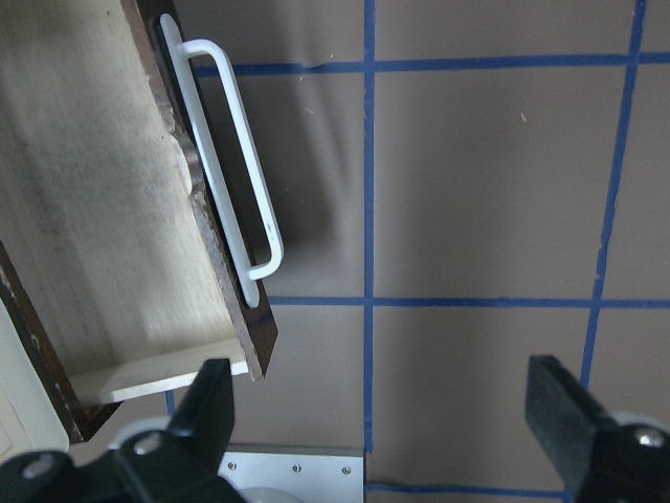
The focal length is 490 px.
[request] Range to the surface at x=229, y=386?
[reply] About 14.0 centimeters.
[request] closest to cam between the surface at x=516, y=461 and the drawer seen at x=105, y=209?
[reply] The drawer seen at x=105, y=209, it seems.
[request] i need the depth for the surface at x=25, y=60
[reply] That's 35.6 centimeters.
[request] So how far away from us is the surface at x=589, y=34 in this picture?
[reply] 43.5 centimeters or so.
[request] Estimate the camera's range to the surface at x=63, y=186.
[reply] 38.1 centimeters from the camera.
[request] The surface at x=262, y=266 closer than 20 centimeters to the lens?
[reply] no
